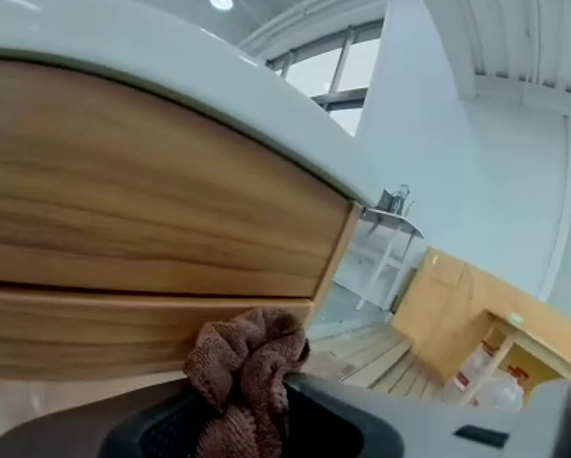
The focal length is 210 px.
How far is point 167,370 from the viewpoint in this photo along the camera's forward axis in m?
0.08

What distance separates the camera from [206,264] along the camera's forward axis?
0.08m

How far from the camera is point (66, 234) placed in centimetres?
4.6

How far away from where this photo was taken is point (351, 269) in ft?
7.07

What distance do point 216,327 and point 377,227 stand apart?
2.11 meters

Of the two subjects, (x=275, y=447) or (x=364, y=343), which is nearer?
(x=275, y=447)

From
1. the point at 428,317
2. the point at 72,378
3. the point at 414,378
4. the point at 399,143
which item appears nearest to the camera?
the point at 72,378

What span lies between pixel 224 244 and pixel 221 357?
1.94 inches

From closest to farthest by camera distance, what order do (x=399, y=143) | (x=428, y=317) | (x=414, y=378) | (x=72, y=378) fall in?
1. (x=72, y=378)
2. (x=414, y=378)
3. (x=428, y=317)
4. (x=399, y=143)

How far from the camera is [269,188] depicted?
96mm

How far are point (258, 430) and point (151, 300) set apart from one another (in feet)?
0.23

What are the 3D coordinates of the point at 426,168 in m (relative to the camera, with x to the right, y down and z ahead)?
(1.454, -0.656, 2.096)

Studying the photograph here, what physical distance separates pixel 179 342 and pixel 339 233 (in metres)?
0.12

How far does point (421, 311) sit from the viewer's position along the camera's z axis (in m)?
1.71

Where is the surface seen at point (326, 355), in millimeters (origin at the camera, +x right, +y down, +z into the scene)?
(226, 612, 942)

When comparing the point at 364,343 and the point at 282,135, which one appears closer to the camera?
the point at 282,135

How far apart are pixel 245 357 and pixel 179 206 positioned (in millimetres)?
70

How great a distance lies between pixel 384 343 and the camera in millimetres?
1347

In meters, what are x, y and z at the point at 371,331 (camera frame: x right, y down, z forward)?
(0.680, 0.744, 1.474)

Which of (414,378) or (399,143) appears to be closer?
(414,378)

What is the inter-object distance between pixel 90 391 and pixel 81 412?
4.5 centimetres

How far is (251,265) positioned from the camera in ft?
0.33

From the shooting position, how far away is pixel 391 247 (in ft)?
6.15
